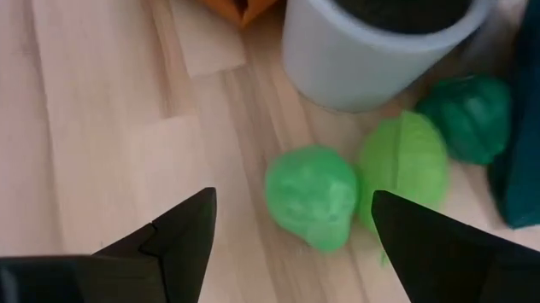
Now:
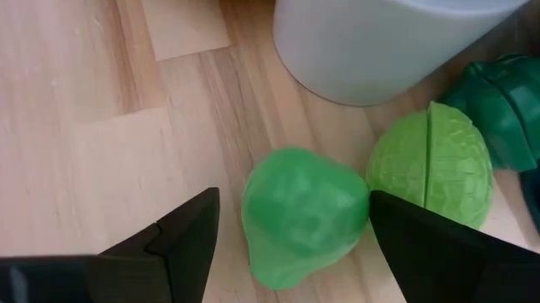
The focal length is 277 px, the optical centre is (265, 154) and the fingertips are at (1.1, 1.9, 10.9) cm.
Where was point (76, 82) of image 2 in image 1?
[128, 93]
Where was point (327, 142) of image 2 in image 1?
[324, 142]
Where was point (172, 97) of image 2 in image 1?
[201, 107]
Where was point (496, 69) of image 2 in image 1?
[457, 85]
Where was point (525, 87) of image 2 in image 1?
[477, 99]
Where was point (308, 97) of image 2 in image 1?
[308, 106]
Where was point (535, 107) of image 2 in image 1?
[484, 115]
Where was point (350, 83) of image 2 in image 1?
[341, 95]
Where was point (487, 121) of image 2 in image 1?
[450, 125]
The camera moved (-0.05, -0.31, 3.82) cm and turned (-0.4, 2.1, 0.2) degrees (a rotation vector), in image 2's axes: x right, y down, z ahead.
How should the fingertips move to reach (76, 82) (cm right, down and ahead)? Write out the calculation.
Same point in image 1: (128, 93)
Lens distortion: small
Corrected for the turn = (128, 93) rotated by (0.4, -2.1, -0.2) degrees = (115, 90)
Disparity in x = 115 - 76 = 39 px
Pixels from centre = 115 - 265 = -150 px
Depth = (focal length · move right - pixels from centre · move ahead) / disparity = (277 · (-0.05) - (-150) · 3.82) / 39 = (-13.85 - (-573)) / 39 = 559.15 / 39 = 14.3 cm
Right of the camera ≈ -9.9 cm
Down from the camera ≈ -3.8 cm
Offset = (right, down, depth) - fingertips = (-9.9, -3.8, 14.3) - (1.1, 1.9, 10.9) = (-11.0, -5.7, 3.4) cm
Between the fingers? no
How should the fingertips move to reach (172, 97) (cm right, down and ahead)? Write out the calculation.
Same point in image 1: (201, 107)
Lens distortion: small
Corrected for the turn = (201, 107) rotated by (0.4, -2.1, -0.2) degrees = (190, 105)
Disparity in x = 190 - 172 = 18 px
Pixels from centre = 190 - 265 = -75 px
Depth = (focal length · move right - pixels from centre · move ahead) / disparity = (277 · (-0.05) - (-75) · 3.82) / 18 = (-13.85 - (-286.5)) / 18 = 272.65 / 18 = 15.1 cm
Right of the camera = (x - centre x) · depth / focal length = (172 - 265) · 15.1 / 277 = -5.1 cm
Down from the camera = (y - centre y) · depth / focal length = (97 - 154) · 15.1 / 277 = -3.1 cm
Offset = (right, down, depth) - fingertips = (-5.1, -3.1, 15.1) - (1.1, 1.9, 10.9) = (-6.2, -5.0, 4.2) cm
Between the fingers? no
